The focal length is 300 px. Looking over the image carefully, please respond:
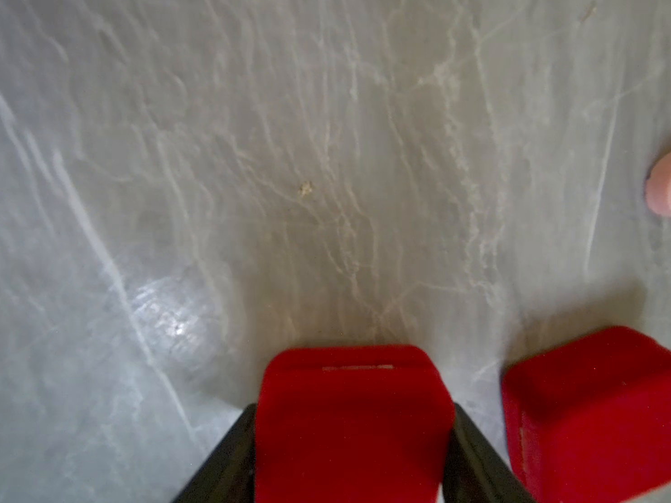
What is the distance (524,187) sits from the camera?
97mm

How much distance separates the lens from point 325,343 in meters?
0.100

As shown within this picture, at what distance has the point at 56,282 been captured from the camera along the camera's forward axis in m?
0.084

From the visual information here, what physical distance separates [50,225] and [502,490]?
12.0 centimetres

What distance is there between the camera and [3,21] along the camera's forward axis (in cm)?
6.9

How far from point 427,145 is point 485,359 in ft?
0.253

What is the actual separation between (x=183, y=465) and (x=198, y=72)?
0.113 m

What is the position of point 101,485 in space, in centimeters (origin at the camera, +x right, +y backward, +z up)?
(-7.5, -10.2, -7.1)

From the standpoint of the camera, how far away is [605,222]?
10.5 cm

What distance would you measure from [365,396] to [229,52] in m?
0.089

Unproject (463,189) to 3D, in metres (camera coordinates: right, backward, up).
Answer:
(0.040, -0.094, 0.018)

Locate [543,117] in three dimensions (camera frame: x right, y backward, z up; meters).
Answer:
(0.065, -0.092, 0.039)

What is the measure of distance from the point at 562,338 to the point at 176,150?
0.145 m

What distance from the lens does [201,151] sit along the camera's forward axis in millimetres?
81

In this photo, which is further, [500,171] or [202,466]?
[500,171]

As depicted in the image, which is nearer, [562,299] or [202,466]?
[202,466]

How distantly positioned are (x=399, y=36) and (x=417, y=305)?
0.075m

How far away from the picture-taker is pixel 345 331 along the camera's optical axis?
0.329 ft

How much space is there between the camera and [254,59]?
77 millimetres

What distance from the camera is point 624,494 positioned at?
0.352 ft
